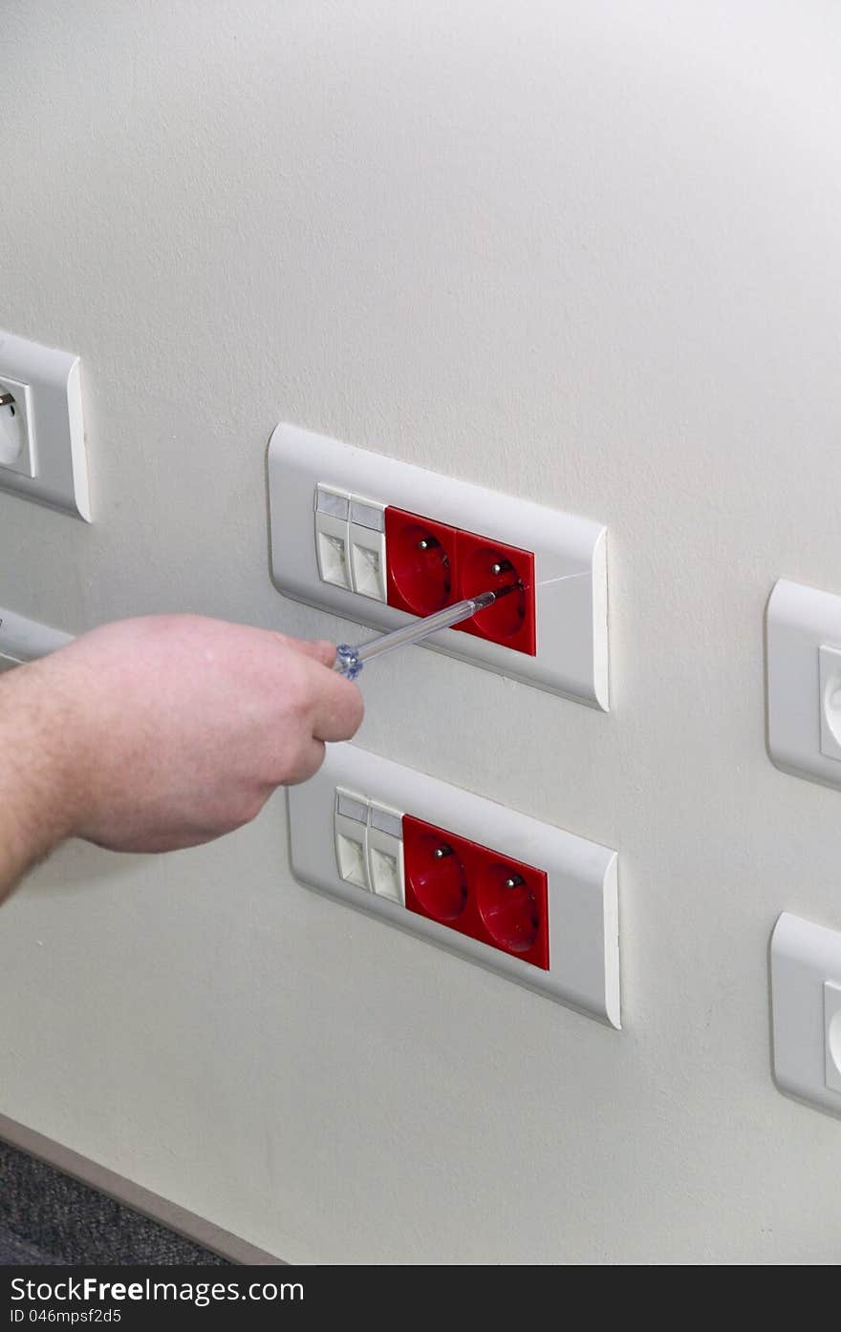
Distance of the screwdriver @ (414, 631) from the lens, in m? 1.199 meters
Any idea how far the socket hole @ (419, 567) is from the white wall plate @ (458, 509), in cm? 4.2 centimeters
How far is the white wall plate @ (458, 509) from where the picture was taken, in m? 1.212 meters
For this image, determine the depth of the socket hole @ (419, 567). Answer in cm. 124.2 centimeters
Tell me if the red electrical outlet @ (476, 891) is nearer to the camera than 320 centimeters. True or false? True
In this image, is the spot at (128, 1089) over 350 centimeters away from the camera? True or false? False
